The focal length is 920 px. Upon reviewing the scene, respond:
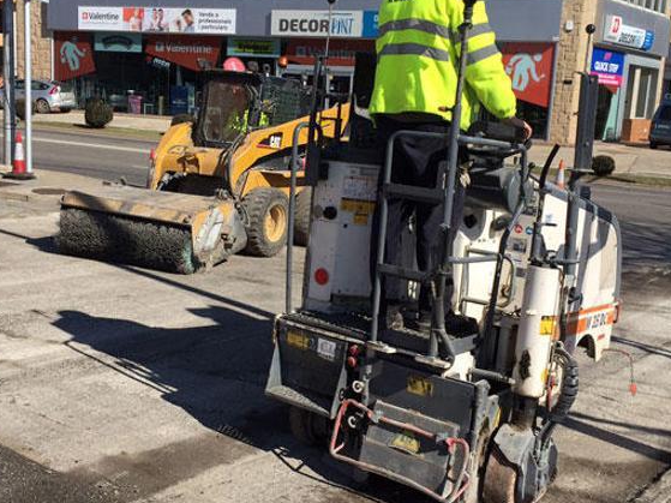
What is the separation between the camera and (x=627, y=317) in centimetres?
980

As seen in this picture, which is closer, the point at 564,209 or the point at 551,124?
the point at 564,209

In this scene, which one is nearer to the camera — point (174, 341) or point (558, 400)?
point (558, 400)

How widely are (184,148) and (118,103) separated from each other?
33.8m

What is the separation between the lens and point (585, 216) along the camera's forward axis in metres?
5.67

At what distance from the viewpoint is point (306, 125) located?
18.7 ft

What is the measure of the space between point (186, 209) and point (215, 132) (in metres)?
2.65

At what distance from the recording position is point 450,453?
4.65 metres

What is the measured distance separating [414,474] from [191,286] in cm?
559

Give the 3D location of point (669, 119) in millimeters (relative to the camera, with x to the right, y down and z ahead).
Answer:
(12346, -4888, 34657)

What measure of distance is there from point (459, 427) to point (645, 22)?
37447 mm

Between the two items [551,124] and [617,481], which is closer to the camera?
[617,481]

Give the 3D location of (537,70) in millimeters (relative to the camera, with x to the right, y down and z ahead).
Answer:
(7594, -6835, 35121)

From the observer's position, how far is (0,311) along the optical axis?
833 cm

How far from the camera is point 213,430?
5.91 metres

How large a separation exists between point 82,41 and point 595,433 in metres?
42.7

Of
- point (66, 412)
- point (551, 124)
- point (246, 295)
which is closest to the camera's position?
point (66, 412)

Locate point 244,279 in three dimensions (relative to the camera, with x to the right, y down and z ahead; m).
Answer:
(-1.05, 0.32, 10.51)

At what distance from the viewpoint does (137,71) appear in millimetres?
44610

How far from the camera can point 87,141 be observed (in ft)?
92.2

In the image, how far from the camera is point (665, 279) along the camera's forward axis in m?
12.0

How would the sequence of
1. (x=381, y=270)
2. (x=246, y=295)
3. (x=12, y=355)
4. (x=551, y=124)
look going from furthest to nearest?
(x=551, y=124), (x=246, y=295), (x=12, y=355), (x=381, y=270)

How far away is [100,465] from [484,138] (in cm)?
282
